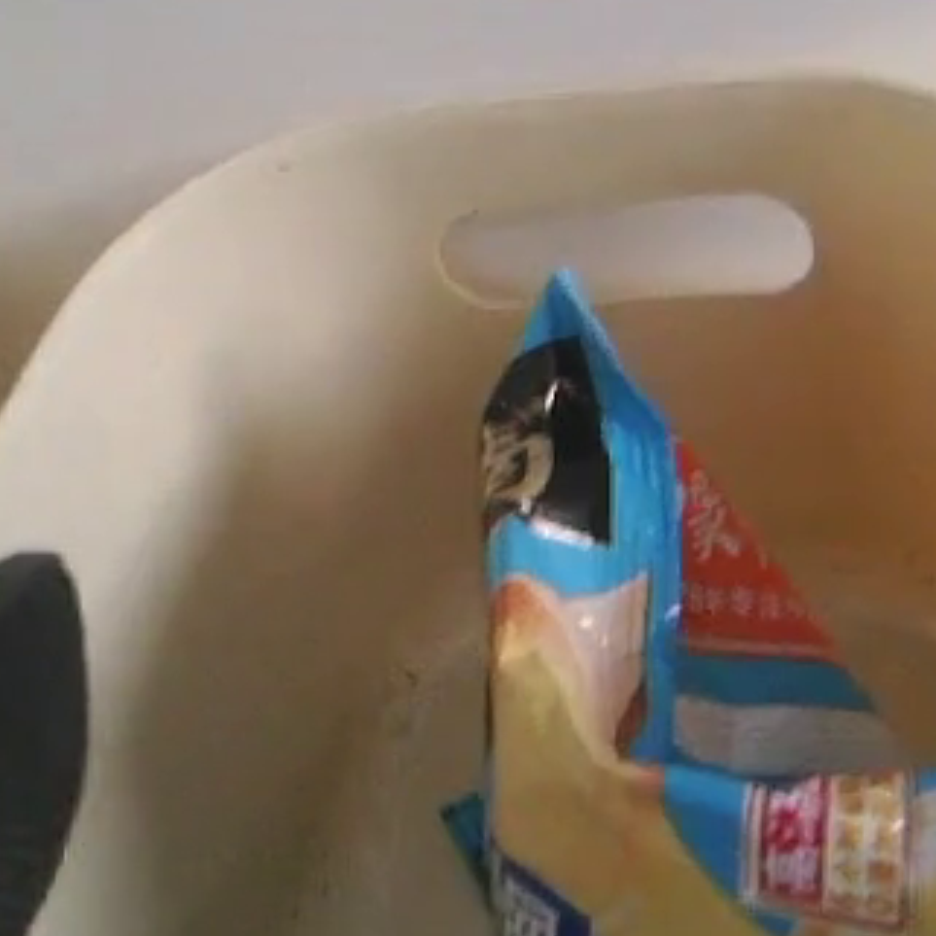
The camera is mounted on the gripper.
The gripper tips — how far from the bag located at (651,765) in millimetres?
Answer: About 68 mm.
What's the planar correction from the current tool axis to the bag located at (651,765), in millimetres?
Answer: Right 6 mm and down 50 mm.
